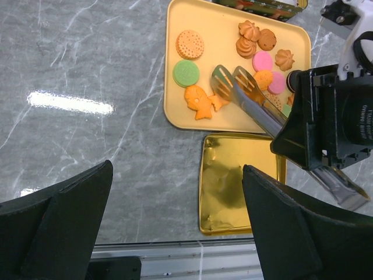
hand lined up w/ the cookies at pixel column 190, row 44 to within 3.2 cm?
no

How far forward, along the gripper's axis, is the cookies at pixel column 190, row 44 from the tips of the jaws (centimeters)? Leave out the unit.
28.2

